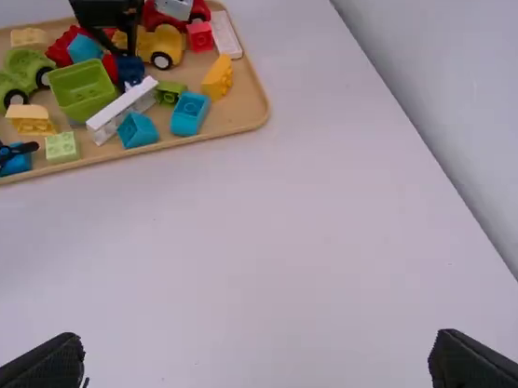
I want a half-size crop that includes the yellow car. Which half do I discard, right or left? right
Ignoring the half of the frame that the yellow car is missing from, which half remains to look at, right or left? left
